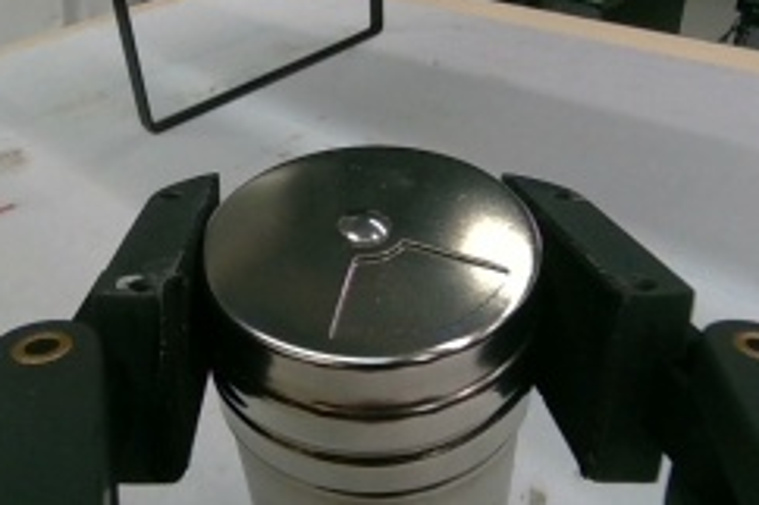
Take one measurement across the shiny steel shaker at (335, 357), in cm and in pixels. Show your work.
Actual size ≈ 3.4 cm
Edge pixels: (217, 357), (522, 357)
Size in pixels = 522 − 217 = 305 px
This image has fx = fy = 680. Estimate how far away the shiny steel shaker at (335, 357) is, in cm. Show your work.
Depth = focal length × actual size ÷ size in pixels = 680 × 3.4 ÷ 305 = 7.6 cm
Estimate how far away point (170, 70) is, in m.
0.465
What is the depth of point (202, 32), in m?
0.528
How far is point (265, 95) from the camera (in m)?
0.418
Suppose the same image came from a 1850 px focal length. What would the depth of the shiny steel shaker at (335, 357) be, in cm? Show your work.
Depth = focal length × actual size ÷ size in pixels = 1850 × 3.4 ÷ 305 = 20.6 cm
